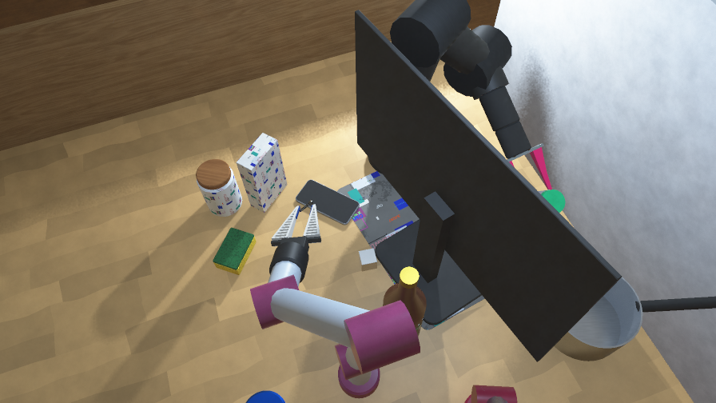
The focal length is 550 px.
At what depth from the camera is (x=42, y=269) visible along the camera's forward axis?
47.28 inches

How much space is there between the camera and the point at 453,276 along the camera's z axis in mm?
1171

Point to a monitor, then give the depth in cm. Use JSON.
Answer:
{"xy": [468, 208], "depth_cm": 88.8}

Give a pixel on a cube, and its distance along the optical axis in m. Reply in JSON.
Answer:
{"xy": [367, 259], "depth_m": 1.169}

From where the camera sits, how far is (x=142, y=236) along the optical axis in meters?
1.243

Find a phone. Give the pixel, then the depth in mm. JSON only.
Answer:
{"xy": [328, 201], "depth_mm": 1275}

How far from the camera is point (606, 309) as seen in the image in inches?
44.70

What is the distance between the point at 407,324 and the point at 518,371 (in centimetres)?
59.8

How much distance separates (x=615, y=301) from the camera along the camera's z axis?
1.123m

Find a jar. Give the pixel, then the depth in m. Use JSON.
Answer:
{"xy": [219, 187], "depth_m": 1.168}

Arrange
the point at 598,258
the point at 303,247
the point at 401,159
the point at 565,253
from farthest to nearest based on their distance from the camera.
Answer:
the point at 401,159 > the point at 303,247 > the point at 565,253 > the point at 598,258

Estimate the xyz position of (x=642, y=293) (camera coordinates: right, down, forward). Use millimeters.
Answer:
(751, 243, 1436)

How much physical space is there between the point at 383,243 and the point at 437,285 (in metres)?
0.151

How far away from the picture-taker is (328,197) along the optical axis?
50.42 inches

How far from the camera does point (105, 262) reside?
47.58 inches

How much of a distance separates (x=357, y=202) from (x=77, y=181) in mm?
685

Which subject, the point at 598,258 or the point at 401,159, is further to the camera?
the point at 401,159

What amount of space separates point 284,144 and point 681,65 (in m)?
0.890

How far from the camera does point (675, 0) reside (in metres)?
1.052

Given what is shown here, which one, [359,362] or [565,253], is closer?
[359,362]

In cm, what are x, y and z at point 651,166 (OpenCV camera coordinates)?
(67.7, -8.0, 125.7)
